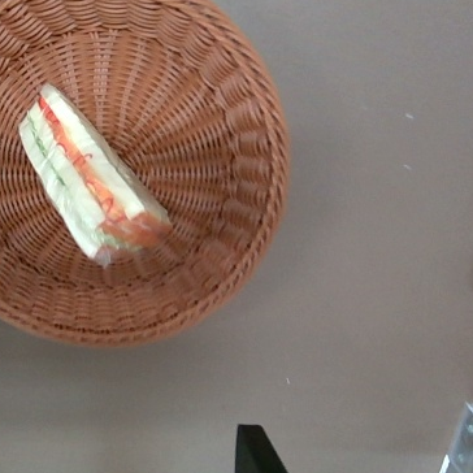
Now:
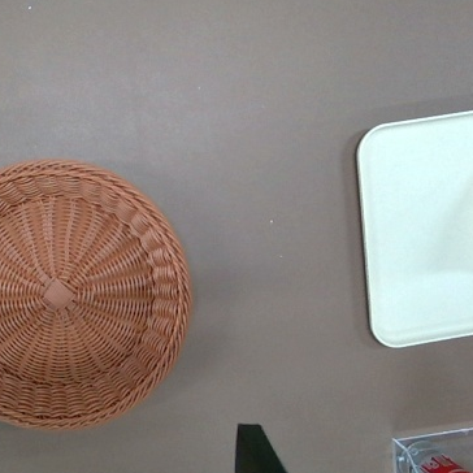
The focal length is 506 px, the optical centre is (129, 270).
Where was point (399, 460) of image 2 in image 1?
[467, 429]
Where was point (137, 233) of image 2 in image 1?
[224, 103]
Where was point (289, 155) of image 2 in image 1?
[467, 18]
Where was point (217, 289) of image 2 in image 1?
[311, 197]
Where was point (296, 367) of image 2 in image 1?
[382, 308]
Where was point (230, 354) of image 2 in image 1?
[305, 280]
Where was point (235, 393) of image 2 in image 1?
[299, 326]
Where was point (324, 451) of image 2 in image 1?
[383, 405]
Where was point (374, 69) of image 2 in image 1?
out of view
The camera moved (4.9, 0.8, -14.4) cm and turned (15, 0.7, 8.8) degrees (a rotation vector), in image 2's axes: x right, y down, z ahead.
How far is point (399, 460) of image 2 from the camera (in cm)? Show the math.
Same point in image 1: (467, 429)
Lens distortion: small
Corrected for the turn = (467, 429) rotated by (-15, -0.7, -8.8) degrees = (529, 526)
Parallax in x = 529 - 399 = 130 px
Pixels from centre = 529 - 129 = 400 px
Depth = (focal length · move right - pixels from centre · move ahead) / parallax = (506 · 4.9 - 400 · (-14.4)) / 130 = (2479.4 - (-5760)) / 130 = 8239.4 / 130 = 63.4 cm
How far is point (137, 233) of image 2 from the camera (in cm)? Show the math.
Same point in image 1: (224, 103)
Lens distortion: small
Corrected for the turn = (224, 103) rotated by (-15, -0.7, -8.8) degrees = (197, 230)
Parallax in x = 197 - 137 = 60 px
Pixels from centre = 197 - 129 = 68 px
Depth = (focal length · move right - pixels from centre · move ahead) / parallax = (506 · 4.9 - 68 · (-14.4)) / 60 = (2479.4 - (-979.2)) / 60 = 3458.6 / 60 = 57.6 cm
